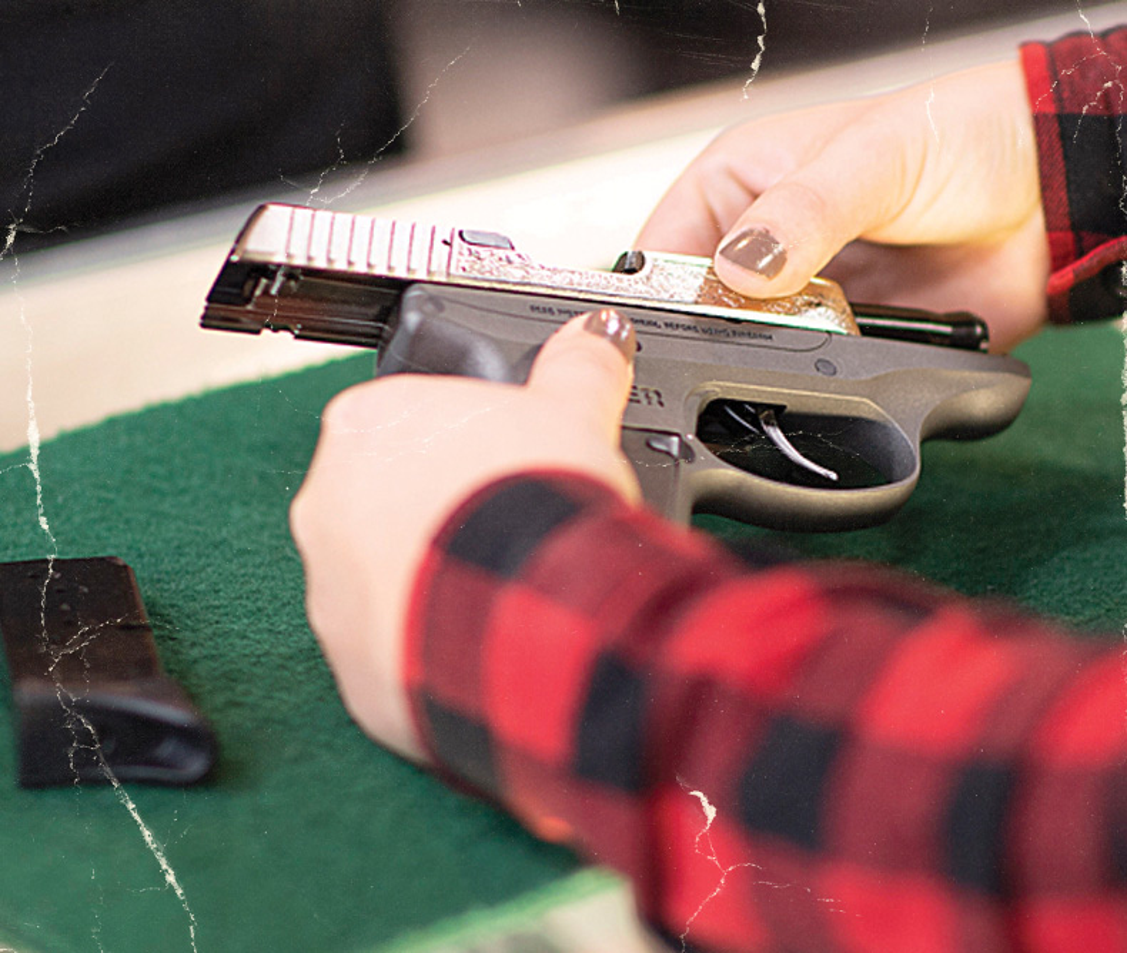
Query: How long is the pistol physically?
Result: ~15.2 centimeters
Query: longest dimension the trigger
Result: ~2.6 centimeters
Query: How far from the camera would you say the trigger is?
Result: ~33.2 centimeters
